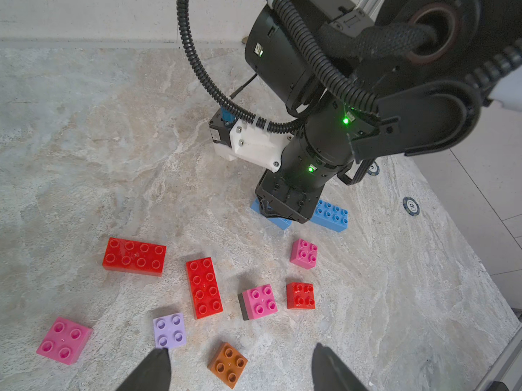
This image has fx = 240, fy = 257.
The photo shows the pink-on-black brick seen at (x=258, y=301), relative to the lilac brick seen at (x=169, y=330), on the right.
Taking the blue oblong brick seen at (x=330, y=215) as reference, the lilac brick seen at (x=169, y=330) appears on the left side in the photo.
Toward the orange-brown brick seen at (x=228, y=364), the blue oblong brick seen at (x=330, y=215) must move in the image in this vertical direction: down.
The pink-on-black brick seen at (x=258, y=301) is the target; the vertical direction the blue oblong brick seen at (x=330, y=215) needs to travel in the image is down.
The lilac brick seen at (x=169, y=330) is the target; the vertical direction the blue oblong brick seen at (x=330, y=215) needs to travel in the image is down.
